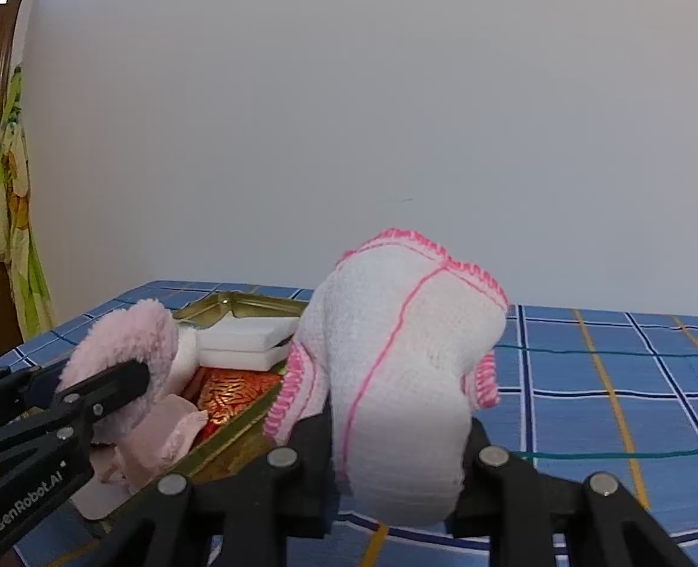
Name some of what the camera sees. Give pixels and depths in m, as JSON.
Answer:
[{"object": "blue checked tablecloth", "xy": [664, 424], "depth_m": 0.192}]

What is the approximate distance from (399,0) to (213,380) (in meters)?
0.489

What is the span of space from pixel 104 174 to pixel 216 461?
2.649ft

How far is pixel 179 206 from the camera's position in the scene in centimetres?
62.6

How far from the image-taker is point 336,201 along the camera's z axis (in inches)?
19.99

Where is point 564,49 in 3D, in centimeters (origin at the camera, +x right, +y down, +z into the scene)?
(25.4, -29.3, 32.3)

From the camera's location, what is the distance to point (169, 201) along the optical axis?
63.1 centimetres

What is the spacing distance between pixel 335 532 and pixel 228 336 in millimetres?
143

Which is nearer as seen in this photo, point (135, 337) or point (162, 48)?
point (135, 337)

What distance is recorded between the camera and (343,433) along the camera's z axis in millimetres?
81

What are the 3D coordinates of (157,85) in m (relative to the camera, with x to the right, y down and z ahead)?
(-0.379, -0.380, 0.563)

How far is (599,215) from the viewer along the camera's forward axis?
0.377m

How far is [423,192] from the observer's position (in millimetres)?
459

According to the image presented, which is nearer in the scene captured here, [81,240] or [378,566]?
[378,566]

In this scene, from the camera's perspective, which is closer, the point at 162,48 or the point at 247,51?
the point at 247,51

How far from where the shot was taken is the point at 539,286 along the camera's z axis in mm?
436

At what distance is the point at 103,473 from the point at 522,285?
1.576 ft

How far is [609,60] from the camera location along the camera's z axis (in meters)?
0.303
